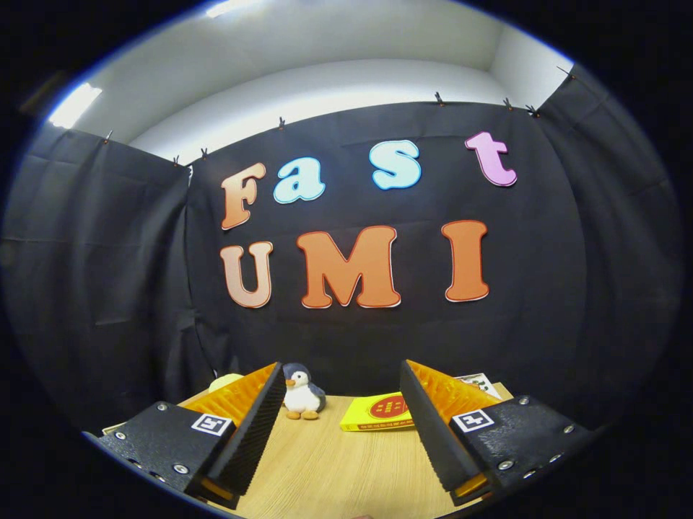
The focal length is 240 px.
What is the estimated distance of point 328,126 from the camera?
2.939 ft

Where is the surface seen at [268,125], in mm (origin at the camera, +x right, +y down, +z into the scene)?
(-437, -887, 1092)

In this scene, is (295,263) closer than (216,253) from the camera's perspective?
Yes

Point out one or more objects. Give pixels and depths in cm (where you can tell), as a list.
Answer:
- wooden table (333, 468)
- yellow book (377, 413): 51.3 cm
- printed card (477, 381): 54.6 cm
- plush penguin (302, 393): 60.9 cm

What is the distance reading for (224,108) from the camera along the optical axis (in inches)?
47.50

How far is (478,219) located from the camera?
70.0 cm

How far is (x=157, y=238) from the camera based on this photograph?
36.86 inches

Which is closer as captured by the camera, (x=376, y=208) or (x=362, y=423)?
(x=362, y=423)

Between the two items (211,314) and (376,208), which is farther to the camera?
(211,314)

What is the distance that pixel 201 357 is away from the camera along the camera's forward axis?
1009mm

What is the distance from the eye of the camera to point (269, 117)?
3.587 ft

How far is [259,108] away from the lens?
1.121 meters

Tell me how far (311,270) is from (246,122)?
1177 millimetres

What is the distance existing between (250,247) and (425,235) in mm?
721

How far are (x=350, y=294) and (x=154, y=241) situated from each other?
1.030m

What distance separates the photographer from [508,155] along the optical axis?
0.640 metres

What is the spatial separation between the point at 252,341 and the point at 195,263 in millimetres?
562

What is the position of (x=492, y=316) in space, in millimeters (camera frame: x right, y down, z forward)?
(500, 215, 677)
